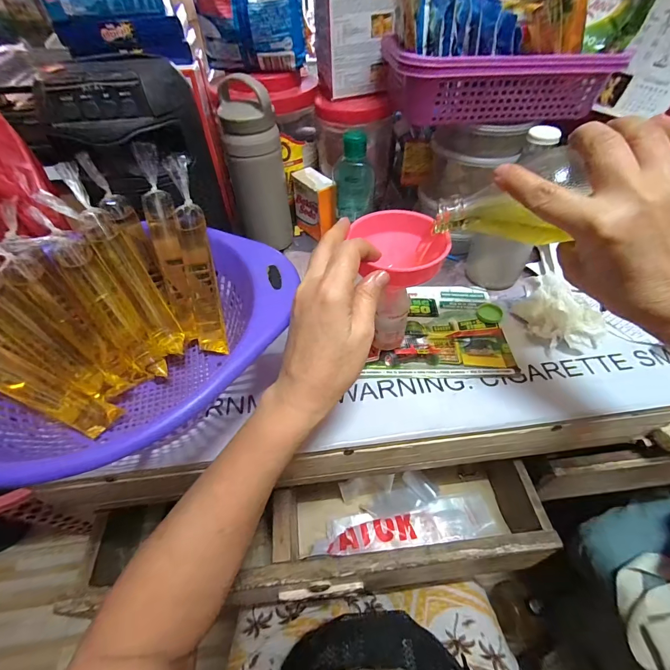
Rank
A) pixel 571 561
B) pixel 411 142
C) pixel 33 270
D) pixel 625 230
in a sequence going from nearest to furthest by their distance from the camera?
pixel 625 230 < pixel 33 270 < pixel 411 142 < pixel 571 561

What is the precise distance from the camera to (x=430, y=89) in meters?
0.341

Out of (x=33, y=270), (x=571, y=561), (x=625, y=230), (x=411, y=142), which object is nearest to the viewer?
(x=625, y=230)

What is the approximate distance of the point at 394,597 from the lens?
53.8 centimetres

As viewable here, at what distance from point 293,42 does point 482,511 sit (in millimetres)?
602

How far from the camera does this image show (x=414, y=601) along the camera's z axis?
518 millimetres

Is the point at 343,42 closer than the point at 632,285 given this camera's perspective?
No

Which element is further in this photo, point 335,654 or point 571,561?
point 571,561

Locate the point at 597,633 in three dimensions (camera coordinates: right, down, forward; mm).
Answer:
(485, 552, 646)

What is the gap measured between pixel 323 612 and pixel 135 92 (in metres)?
0.650

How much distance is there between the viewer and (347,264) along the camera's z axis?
24.1 cm

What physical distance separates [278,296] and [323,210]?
0.233 meters

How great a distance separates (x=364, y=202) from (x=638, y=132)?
0.958 feet

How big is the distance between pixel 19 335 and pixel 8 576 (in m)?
0.953

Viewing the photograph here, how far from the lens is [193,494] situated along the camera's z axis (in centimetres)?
25.0

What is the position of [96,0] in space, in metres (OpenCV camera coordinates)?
(-0.239, -0.335, 0.351)

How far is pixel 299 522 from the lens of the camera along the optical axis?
0.437 meters

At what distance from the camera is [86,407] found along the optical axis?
31.9 cm

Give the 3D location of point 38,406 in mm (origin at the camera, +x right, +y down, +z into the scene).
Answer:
(-253, 61, 298)

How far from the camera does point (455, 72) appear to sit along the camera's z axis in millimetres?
327

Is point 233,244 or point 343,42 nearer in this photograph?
point 233,244

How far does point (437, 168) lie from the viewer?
43.8 centimetres

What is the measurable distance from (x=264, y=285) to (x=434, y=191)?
0.939 ft
